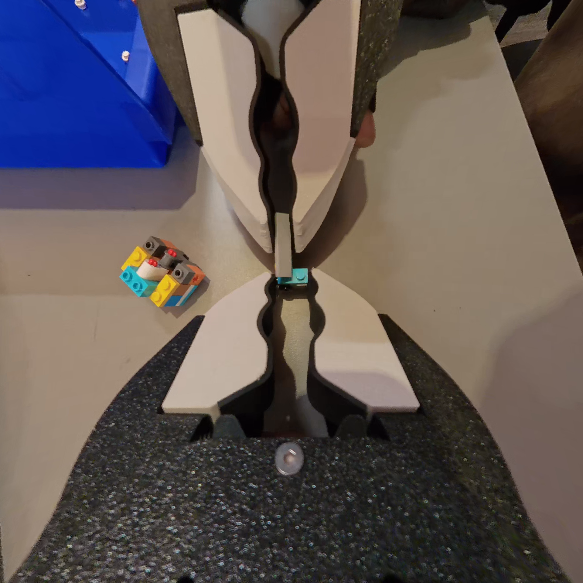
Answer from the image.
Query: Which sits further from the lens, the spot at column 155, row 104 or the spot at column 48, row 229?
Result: the spot at column 48, row 229
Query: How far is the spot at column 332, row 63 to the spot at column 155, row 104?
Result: 93 mm
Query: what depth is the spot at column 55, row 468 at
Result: 127 mm
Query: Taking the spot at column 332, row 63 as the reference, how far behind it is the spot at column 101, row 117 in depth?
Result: 36 mm
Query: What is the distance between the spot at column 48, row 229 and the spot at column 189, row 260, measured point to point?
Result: 98 mm
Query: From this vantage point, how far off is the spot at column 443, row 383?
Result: 69 mm
